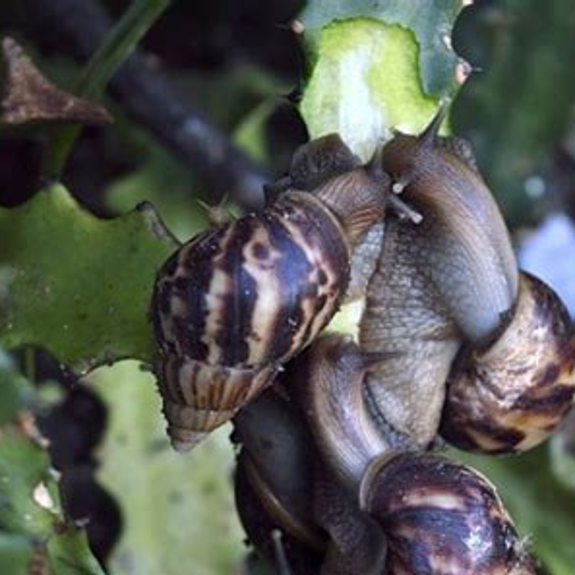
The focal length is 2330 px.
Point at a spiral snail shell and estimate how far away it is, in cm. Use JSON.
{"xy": [256, 289], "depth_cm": 51.5}
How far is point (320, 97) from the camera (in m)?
0.576
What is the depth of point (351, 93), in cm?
57.8
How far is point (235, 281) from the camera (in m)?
0.514
